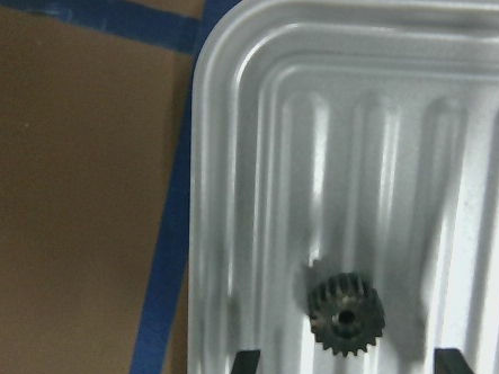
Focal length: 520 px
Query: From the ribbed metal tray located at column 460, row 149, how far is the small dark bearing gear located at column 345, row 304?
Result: 5.5 centimetres.
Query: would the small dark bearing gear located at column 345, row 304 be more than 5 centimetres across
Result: Nope.
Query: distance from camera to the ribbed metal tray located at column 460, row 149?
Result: 15.0 centimetres.
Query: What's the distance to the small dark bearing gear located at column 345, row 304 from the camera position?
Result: 14.7 centimetres.
